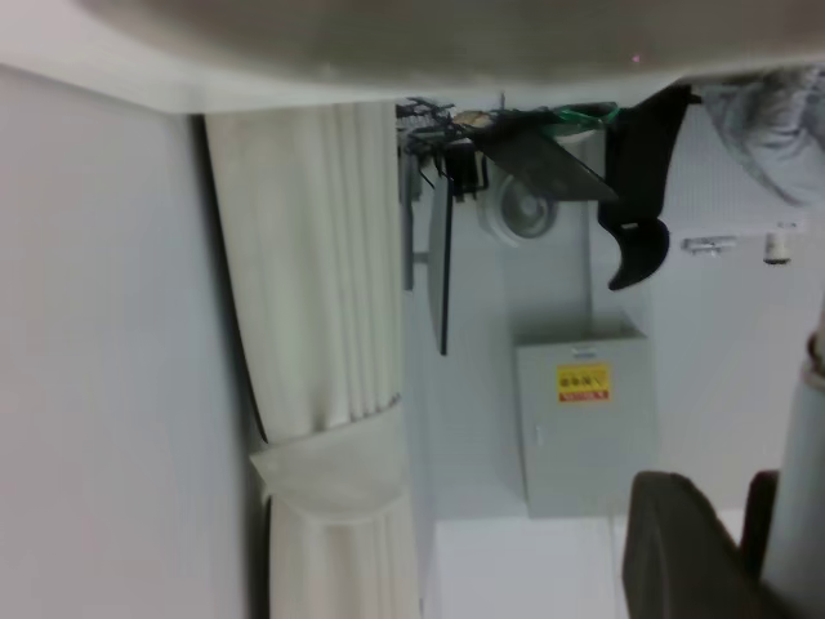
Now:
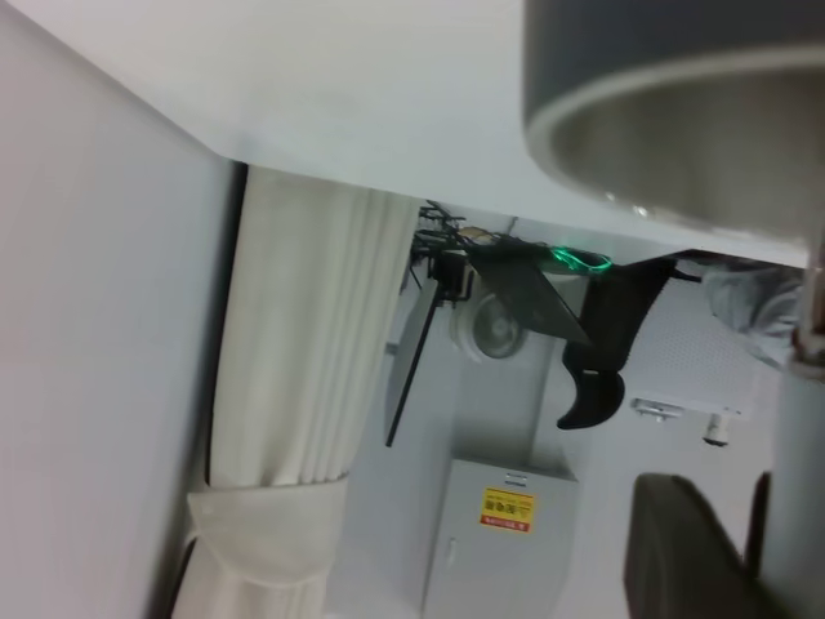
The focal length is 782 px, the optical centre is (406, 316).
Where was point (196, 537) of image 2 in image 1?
[270, 494]
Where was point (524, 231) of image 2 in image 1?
[518, 101]
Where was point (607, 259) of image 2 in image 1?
[614, 105]
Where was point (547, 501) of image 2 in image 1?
[619, 362]
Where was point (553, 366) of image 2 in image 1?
[593, 229]
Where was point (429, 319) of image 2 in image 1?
[449, 218]
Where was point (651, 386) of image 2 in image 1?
[696, 223]
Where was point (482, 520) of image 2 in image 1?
[561, 398]
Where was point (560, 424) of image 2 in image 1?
[611, 286]
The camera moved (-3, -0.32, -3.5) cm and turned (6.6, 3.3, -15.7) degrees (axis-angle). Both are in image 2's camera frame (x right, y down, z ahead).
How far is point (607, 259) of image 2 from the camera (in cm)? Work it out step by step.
Match in image 1: (614, 105)
Lens distortion: small
With the camera's turn undone = (614, 105) rotated by (-6.6, -3.3, 15.7) degrees = (599, 256)
Parallax in x = 599 - 607 = -8 px, too small to triangulate
Estimated depth ≈ 180.6 cm
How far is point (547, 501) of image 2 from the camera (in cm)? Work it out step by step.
Match in image 1: (619, 362)
Lens distortion: small
With the camera's turn undone = (619, 362) rotated by (-6.6, -3.3, 15.7) degrees = (542, 502)
Parallax in x = 542 - 547 = -5 px, too small to triangulate
Estimated depth ≈ 383.4 cm
